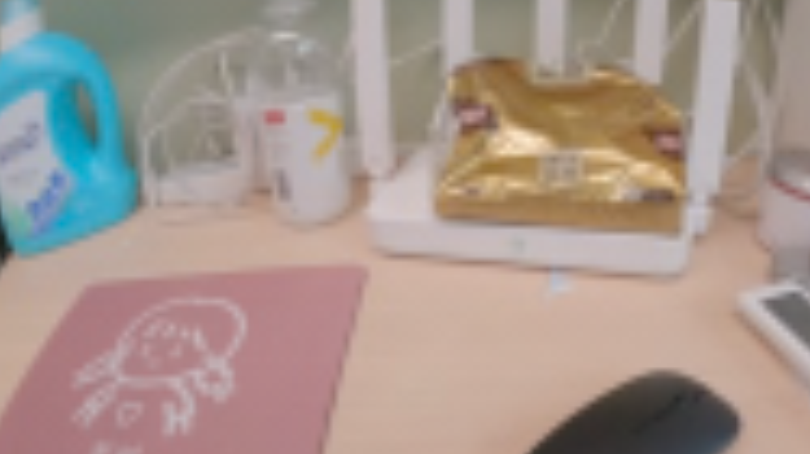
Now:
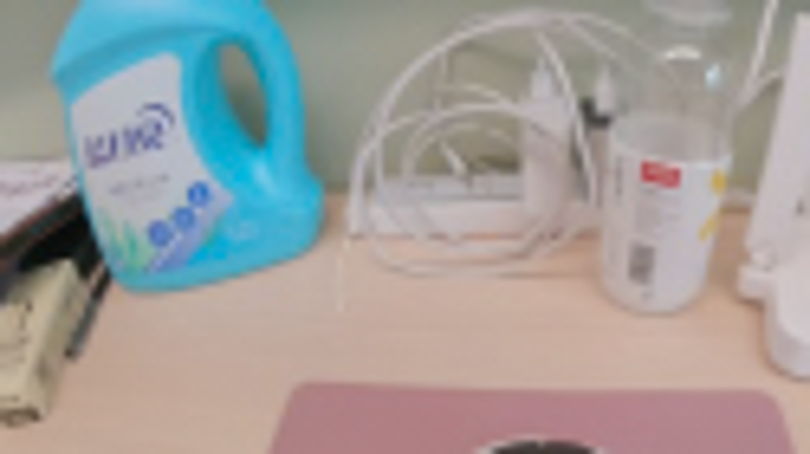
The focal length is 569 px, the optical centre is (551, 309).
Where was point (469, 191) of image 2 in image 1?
[217, 166]
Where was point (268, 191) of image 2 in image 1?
[98, 177]
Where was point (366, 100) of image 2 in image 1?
[166, 113]
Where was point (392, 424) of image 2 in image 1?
[124, 299]
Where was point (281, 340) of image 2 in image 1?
[90, 267]
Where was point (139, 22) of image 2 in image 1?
[24, 71]
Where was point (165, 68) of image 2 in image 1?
[37, 99]
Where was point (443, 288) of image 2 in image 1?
[188, 228]
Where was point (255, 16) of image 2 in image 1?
[87, 61]
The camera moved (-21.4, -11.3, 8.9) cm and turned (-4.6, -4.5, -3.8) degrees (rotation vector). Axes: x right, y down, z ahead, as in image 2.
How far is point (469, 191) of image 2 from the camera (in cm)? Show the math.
Match in image 1: (217, 166)
Lens distortion: too large to triangulate
Depth ≈ 38.2 cm
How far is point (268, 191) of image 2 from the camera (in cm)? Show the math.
Match in image 1: (98, 177)
Lens distortion: too large to triangulate
Depth ≈ 33.6 cm
